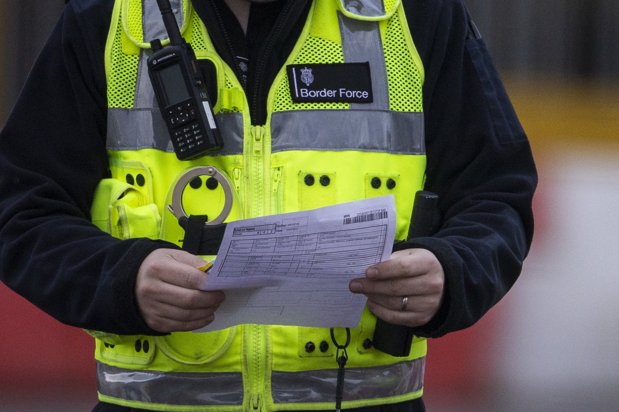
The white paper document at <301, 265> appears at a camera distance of 120.4cm.
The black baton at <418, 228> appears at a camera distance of 135.8cm.
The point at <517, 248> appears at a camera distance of 137.3cm.
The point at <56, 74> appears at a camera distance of 141.8cm.
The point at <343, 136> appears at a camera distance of 139.1cm.
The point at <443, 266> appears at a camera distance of 126.0cm.
